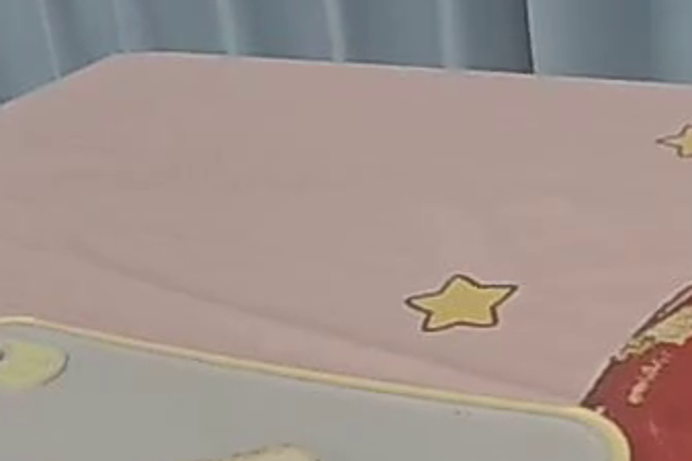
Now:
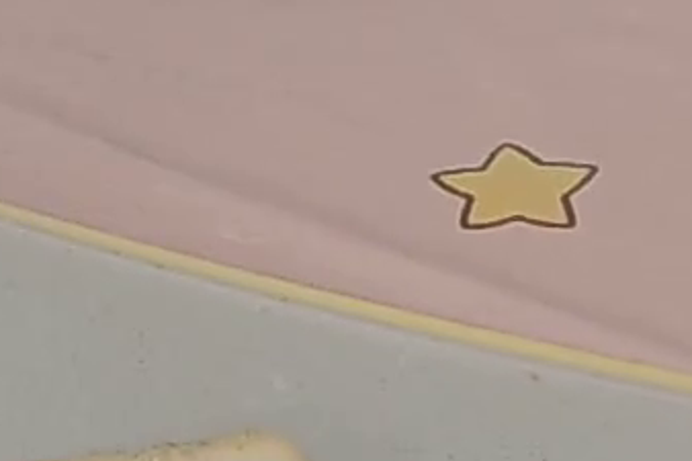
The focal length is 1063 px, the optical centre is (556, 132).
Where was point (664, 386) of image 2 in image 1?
[535, 411]
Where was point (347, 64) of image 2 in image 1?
[350, 229]
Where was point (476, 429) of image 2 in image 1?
[420, 443]
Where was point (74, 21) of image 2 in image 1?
[152, 210]
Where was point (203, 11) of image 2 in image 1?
[247, 197]
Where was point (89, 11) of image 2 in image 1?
[162, 201]
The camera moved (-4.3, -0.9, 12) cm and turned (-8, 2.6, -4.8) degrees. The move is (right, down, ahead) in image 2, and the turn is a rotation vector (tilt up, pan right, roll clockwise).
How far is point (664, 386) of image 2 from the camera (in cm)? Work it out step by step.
Match in image 1: (535, 411)
Lens distortion: small
Corrected for the turn = (535, 411) rotated by (8, -2.6, 4.8) degrees = (471, 253)
Shift in x = 471 - 664 = -193 px
Pixels from centre = 471 - 556 = -85 px
Depth = (focal length · move right - pixels from centre · move ahead) / shift = (1063 · (-4.3) - (-85) · 12) / (-193) = (-4570.9 - (-1020)) / (-193) = -3550.9 / (-193) = 18.4 cm
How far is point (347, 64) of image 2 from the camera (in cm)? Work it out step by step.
Match in image 1: (350, 229)
Lens distortion: small
Corrected for the turn = (350, 229) rotated by (8, -2.6, 4.8) degrees = (299, 61)
Shift in x = 299 - 347 = -48 px
Pixels from centre = 299 - 556 = -257 px
Depth = (focal length · move right - pixels from centre · move ahead) / shift = (1063 · (-4.3) - (-257) · 12) / (-48) = (-4570.9 - (-3084)) / (-48) = -1486.9 / (-48) = 31.0 cm
